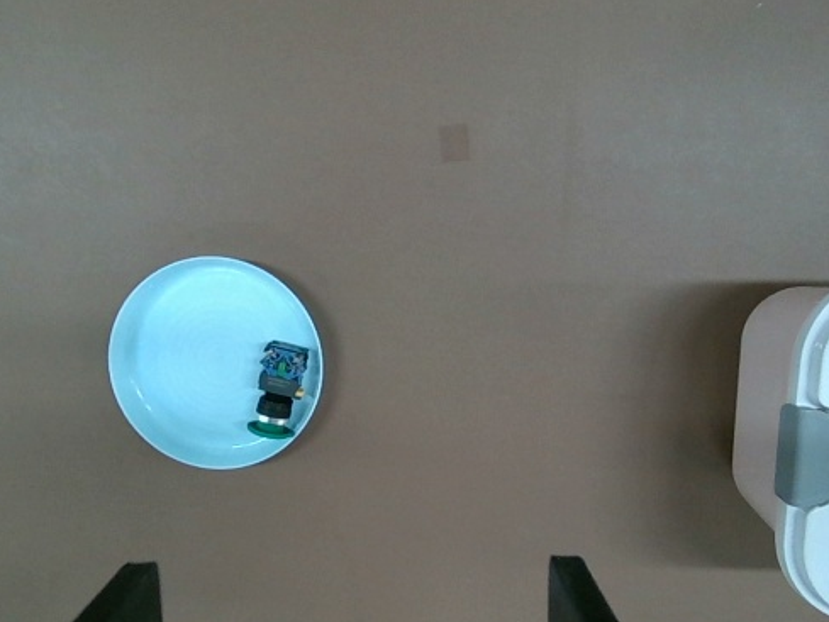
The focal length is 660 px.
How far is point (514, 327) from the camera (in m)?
0.559
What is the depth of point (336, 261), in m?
0.557
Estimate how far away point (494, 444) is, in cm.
57.4
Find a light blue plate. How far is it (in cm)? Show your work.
Position in the image: (194, 331)
Endpoints: (215, 258), (215, 468)
Size in pixels = 468 - 258 = 210 px
Actual size ~ 18.2 cm
Distance = focal length * actual size / size in pixels = 660 * 18.2 / 210 = 57.2 cm
